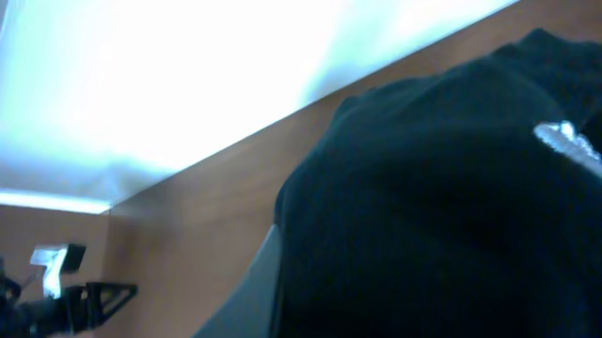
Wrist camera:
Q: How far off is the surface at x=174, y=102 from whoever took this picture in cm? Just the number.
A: 47.3
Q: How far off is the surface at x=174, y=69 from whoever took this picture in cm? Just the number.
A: 39.7
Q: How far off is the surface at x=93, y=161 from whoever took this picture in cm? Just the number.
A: 66.6
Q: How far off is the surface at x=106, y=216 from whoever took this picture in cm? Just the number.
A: 106.9
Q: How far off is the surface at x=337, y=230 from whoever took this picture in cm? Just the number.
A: 7.8
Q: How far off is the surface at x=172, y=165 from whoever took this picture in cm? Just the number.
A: 72.5
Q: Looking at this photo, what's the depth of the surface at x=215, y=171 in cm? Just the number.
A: 65.5
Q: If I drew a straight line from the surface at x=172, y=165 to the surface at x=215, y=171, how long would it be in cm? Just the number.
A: 14.2
